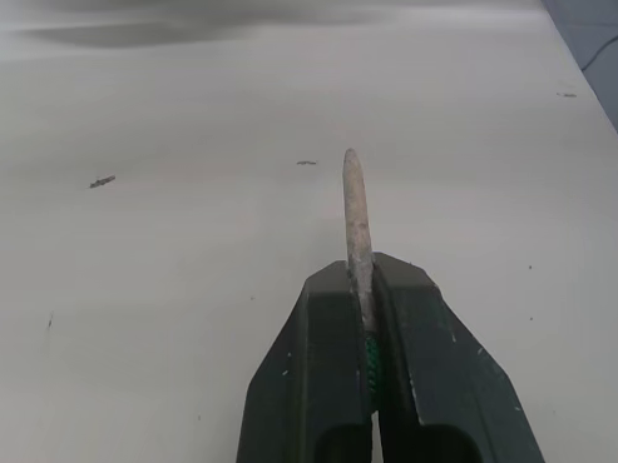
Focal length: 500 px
further back: pixel <253, 382> or pixel <295, 183>: pixel <295, 183>
pixel <235, 254> depth estimate (centimeters): 13
depth of pixel <127, 329> (centimeters): 12
pixel <614, 200> camera range (centimeters): 15
viewer distance to pixel <98, 339> (centimeters): 12
